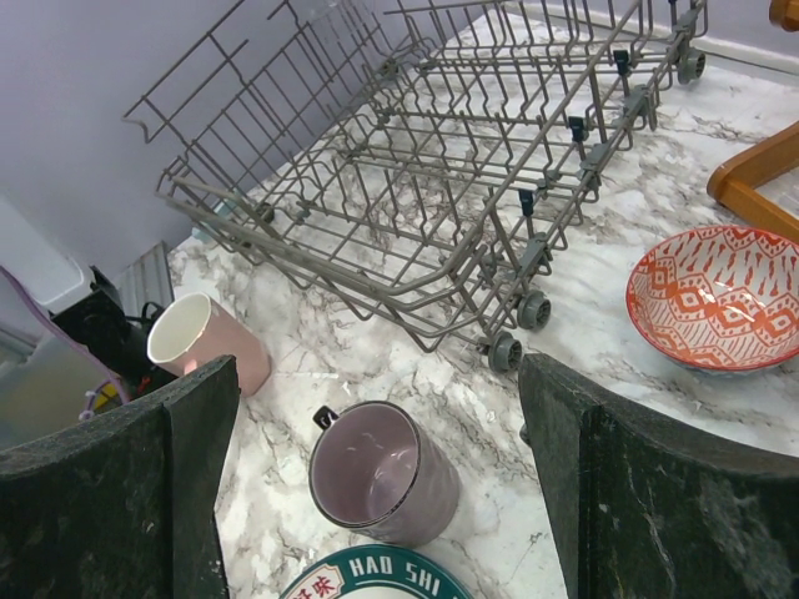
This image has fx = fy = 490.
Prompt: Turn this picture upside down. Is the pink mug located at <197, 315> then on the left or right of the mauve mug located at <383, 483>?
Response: right

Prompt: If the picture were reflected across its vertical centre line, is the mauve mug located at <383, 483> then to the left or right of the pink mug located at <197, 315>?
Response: left

